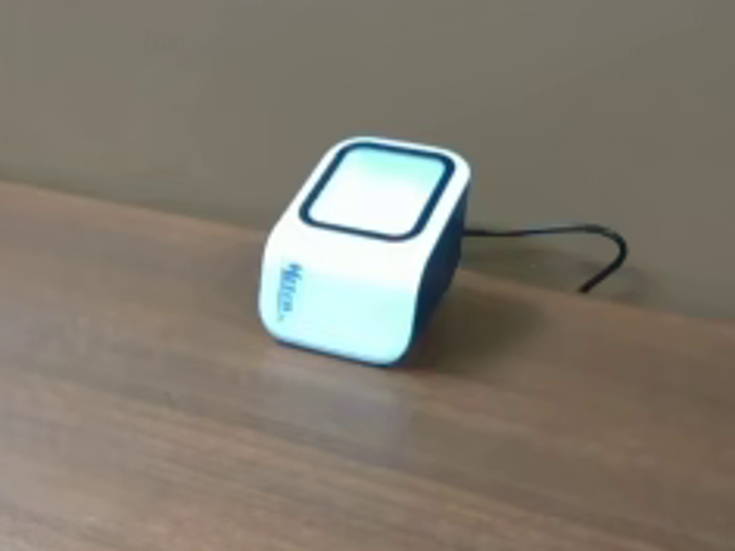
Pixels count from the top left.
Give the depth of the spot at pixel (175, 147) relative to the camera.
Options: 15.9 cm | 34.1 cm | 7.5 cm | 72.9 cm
72.9 cm
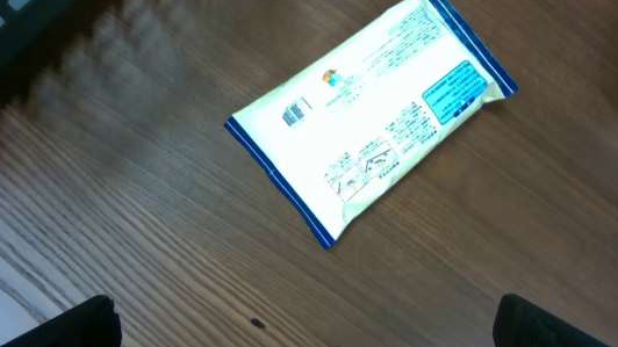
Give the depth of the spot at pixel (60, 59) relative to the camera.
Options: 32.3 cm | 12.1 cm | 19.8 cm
32.3 cm
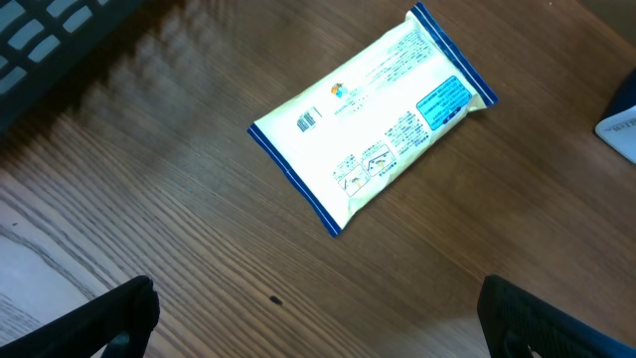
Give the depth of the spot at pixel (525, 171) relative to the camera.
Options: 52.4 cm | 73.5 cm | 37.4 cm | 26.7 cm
37.4 cm
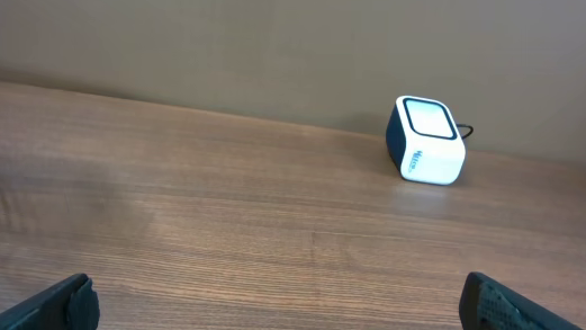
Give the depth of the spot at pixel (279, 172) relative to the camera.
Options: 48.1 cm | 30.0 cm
48.1 cm
